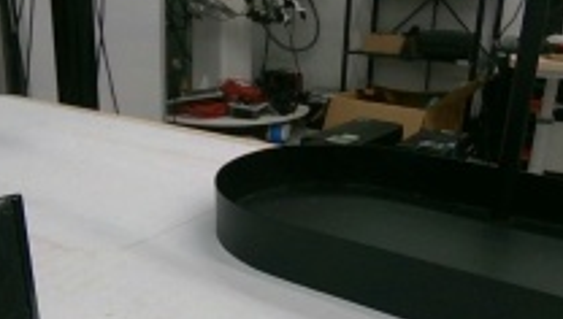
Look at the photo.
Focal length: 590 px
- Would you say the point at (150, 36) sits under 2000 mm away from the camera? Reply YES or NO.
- NO.
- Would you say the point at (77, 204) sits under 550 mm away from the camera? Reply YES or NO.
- YES.
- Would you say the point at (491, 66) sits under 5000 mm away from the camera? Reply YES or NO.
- YES.
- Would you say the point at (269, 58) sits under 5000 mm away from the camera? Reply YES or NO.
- YES.
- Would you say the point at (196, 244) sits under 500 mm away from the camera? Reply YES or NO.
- YES.
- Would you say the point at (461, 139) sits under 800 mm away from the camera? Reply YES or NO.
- NO.
